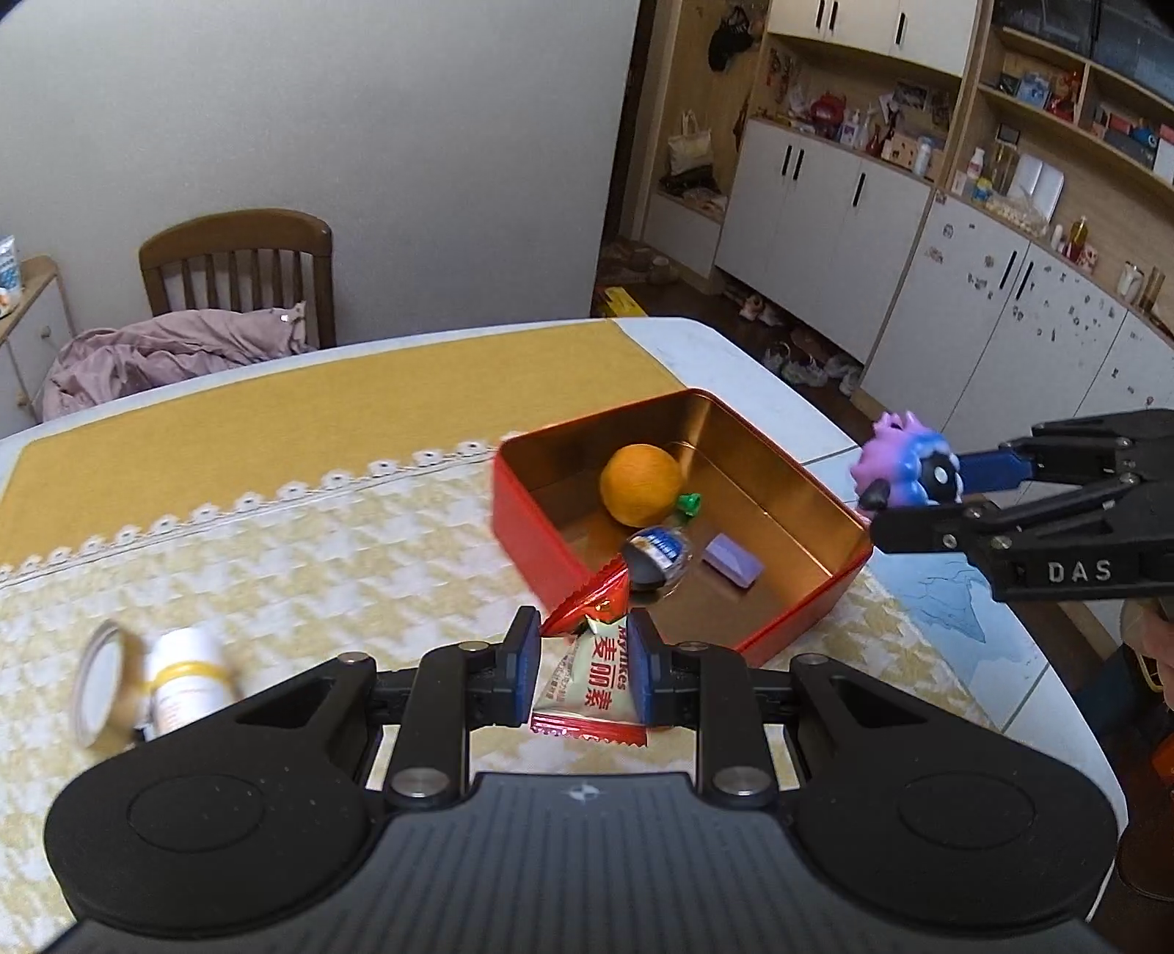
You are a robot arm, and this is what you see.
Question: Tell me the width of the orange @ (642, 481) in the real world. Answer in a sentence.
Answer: The breadth of the orange @ (642, 481) is about 4.9 cm.

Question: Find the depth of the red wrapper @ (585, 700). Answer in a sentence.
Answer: The estimated depth of the red wrapper @ (585, 700) from the camera is 13.7 cm.

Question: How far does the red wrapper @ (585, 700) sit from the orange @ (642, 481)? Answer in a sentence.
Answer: As the crow flies, the orange @ (642, 481) to the red wrapper @ (585, 700) is 21.0 cm.

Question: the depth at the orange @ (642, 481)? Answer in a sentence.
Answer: The orange @ (642, 481) is at a depth of 33.5 cm.

